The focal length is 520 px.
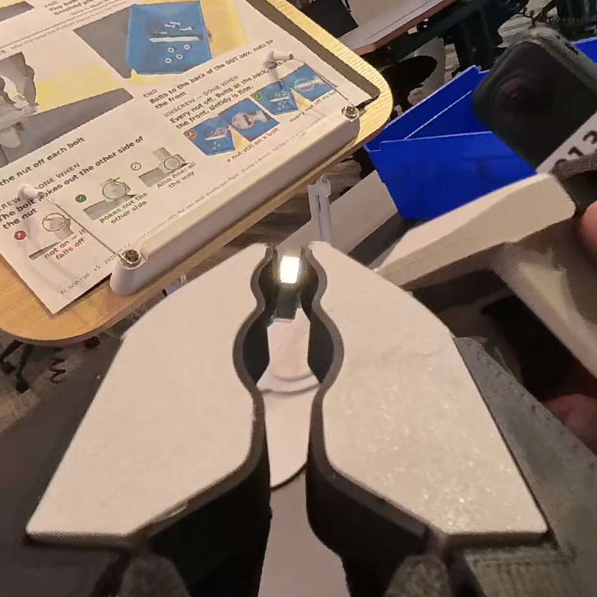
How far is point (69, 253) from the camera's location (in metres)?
0.305

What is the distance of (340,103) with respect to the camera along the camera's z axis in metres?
0.395

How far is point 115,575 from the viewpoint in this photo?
0.060m

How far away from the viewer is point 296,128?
37.6 centimetres

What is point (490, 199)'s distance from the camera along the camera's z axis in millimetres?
136

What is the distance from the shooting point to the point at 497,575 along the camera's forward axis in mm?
60

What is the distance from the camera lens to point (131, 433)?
0.075m

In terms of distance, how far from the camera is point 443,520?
0.065m

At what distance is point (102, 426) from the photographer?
76mm
